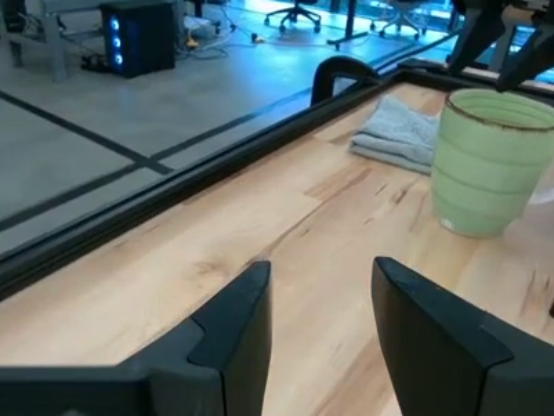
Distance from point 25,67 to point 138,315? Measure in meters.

about 3.89m

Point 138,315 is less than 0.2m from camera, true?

no

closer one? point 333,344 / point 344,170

point 333,344

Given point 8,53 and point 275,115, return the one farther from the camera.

point 8,53

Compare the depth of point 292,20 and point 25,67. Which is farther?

point 292,20

